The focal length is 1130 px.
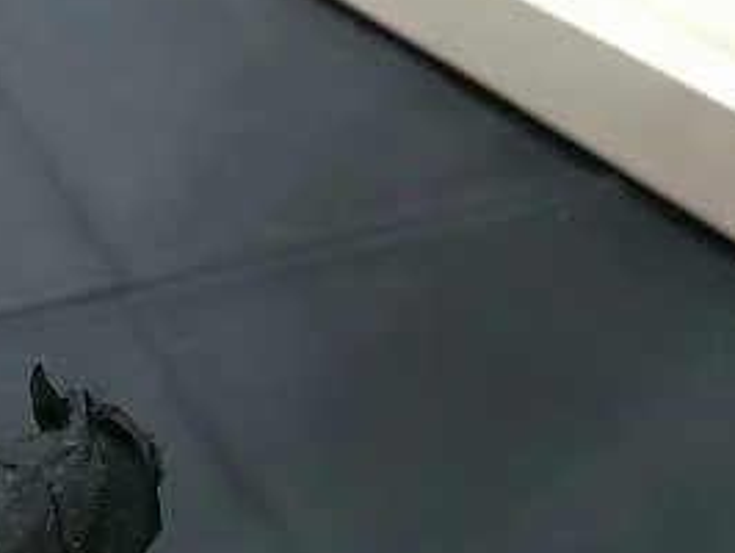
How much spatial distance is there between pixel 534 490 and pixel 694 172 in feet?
0.45

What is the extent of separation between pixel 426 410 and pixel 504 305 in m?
0.05

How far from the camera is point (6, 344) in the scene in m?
0.25

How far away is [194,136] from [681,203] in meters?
0.14

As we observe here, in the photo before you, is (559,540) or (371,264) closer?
(559,540)

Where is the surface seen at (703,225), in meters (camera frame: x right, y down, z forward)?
(0.097, -0.015, 0.324)

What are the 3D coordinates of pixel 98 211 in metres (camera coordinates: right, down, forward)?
(-0.070, -0.017, 0.301)

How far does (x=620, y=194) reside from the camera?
0.34 meters

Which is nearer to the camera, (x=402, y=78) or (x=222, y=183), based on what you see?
(x=222, y=183)

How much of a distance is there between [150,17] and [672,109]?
0.19 metres

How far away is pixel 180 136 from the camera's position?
339 mm

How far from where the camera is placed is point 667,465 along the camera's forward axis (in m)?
0.23

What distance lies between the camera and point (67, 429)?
95mm

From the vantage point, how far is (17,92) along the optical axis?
1.162 feet

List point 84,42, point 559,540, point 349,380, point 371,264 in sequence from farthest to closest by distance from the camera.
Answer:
point 84,42, point 371,264, point 349,380, point 559,540

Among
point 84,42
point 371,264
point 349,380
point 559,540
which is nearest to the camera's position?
point 559,540

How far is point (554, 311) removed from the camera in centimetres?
28.0

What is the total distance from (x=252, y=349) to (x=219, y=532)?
5.7cm

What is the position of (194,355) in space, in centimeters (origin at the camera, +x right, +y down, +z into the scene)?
(-3.8, 1.8, 25.3)

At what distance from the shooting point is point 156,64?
0.38m

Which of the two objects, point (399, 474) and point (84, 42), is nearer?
point (399, 474)

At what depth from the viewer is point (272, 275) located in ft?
0.93
